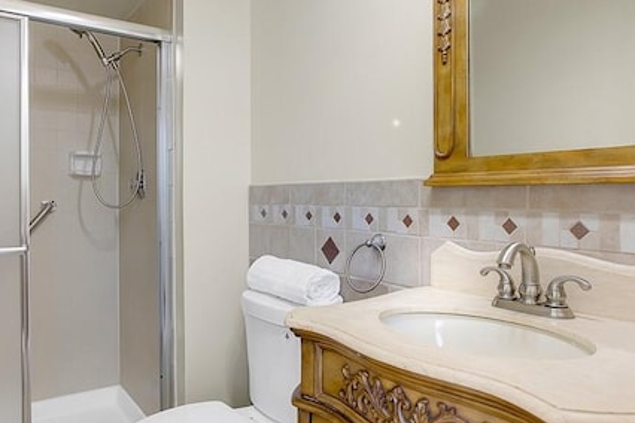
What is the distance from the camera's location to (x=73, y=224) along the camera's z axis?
8.63 ft

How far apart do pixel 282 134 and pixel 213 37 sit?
1.76ft

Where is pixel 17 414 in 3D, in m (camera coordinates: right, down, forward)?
(-1.13, 0.76, 1.73)

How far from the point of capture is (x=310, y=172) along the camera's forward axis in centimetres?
176

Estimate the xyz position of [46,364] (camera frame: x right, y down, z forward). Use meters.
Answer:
(-1.48, 0.84, 2.53)

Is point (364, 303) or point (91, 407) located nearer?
point (364, 303)

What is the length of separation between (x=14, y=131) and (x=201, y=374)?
1189 mm

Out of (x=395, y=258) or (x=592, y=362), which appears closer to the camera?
(x=592, y=362)

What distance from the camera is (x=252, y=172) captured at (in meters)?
2.11

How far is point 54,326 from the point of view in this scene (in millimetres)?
2554

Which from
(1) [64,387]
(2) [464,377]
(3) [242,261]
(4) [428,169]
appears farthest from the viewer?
(1) [64,387]

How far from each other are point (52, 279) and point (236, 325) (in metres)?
1.20

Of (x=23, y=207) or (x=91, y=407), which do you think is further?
(x=91, y=407)

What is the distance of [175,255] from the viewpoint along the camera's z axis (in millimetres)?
2016

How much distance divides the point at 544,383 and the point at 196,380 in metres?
1.66

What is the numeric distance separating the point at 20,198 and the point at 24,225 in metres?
0.10

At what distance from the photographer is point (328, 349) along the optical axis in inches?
36.1

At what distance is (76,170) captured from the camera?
262 cm

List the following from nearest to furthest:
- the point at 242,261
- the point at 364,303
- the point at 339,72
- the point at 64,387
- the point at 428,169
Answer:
the point at 364,303 → the point at 428,169 → the point at 339,72 → the point at 242,261 → the point at 64,387

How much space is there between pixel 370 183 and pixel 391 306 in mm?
527

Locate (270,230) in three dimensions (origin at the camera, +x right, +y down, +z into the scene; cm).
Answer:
(-20, 8, 198)

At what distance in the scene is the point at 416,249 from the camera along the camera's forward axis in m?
1.36

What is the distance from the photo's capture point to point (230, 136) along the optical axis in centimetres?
207
